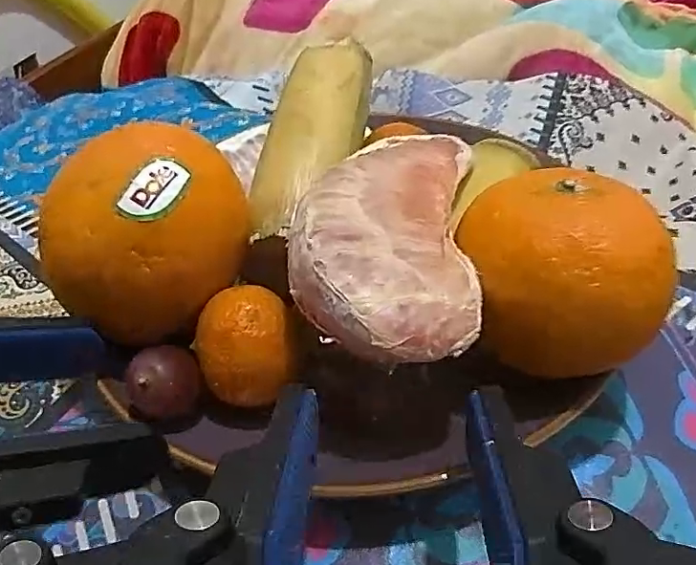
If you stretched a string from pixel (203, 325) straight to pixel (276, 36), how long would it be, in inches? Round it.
17
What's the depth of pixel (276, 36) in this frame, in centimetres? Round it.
53
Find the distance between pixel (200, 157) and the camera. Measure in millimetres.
161
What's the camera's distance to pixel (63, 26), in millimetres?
1222
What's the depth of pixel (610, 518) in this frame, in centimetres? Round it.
7
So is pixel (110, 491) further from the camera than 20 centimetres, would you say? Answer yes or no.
No.
